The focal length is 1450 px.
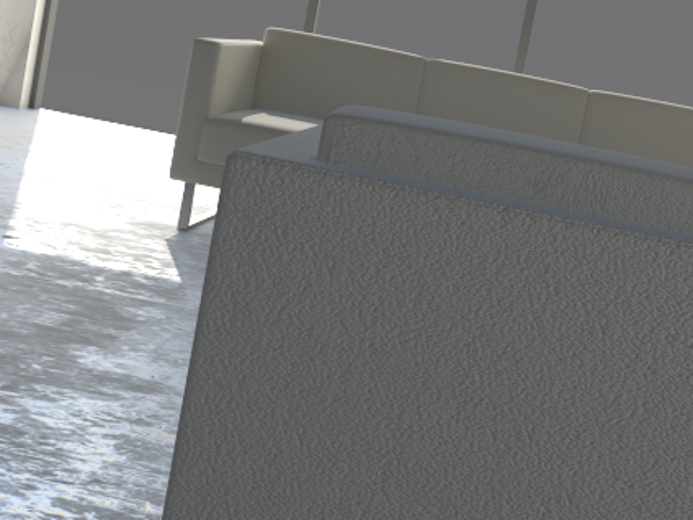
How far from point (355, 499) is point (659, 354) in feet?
1.21

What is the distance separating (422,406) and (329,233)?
214 mm

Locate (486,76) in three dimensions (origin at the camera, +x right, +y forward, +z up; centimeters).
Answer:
(48, 489, 63)

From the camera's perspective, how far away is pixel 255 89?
503 cm

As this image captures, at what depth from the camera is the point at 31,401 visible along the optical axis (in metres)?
2.57

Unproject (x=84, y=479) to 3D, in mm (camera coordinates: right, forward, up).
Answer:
(-392, 2239, -329)

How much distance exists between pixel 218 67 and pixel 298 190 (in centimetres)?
294

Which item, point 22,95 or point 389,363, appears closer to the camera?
point 389,363

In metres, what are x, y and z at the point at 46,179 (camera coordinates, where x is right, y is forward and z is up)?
(-1.02, 5.05, 0.28)

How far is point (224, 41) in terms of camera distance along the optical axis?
4570mm

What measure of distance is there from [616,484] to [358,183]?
16.9 inches

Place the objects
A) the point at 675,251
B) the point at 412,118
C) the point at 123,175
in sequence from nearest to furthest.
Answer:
the point at 675,251, the point at 412,118, the point at 123,175

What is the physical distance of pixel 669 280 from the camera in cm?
153

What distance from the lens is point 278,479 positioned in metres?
1.63

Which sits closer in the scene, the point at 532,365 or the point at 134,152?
the point at 532,365

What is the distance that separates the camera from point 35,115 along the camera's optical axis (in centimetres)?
689

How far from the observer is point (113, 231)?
14.1 feet

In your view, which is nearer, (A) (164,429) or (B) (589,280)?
(B) (589,280)

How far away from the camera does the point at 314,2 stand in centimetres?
689

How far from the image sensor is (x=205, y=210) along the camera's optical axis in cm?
501

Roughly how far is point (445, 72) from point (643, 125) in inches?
27.3

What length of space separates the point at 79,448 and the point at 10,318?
2.64 ft

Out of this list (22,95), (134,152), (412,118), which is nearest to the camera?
(412,118)
